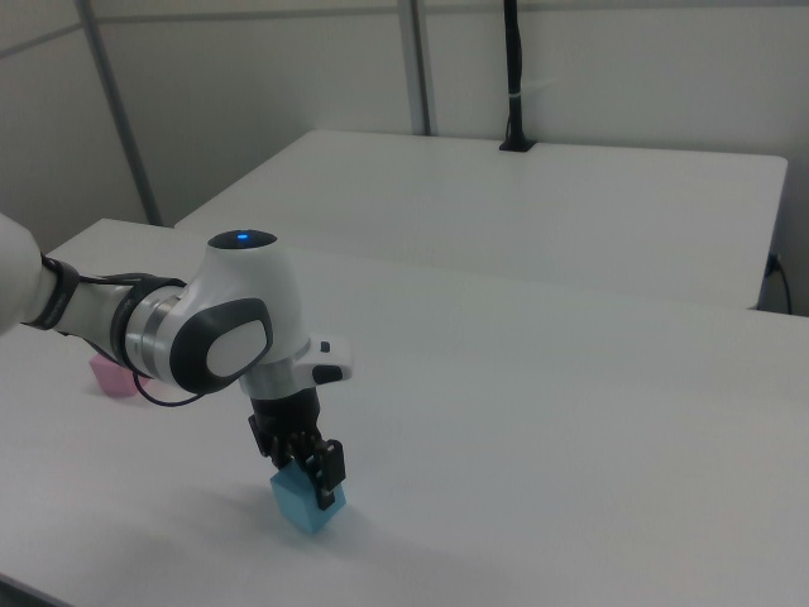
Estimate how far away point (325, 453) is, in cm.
85.7
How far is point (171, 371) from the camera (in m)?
0.713
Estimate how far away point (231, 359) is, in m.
0.735
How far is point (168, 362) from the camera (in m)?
0.710
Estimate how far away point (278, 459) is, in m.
0.939
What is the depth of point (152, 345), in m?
0.721
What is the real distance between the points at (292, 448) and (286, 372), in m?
0.114
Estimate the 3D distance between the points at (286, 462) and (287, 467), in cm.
0.7
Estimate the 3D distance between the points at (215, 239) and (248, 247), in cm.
4.0
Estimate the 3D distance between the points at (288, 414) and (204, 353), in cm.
16.6
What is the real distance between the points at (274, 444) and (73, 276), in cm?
30.8
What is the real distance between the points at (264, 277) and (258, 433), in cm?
25.6
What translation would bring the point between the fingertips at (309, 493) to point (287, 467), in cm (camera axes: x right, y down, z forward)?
-2.8, -3.2, 0.7
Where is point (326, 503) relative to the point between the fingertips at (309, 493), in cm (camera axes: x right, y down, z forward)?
2.6, 0.3, -3.5
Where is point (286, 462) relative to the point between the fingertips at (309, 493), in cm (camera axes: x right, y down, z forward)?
-2.9, -3.8, 0.4
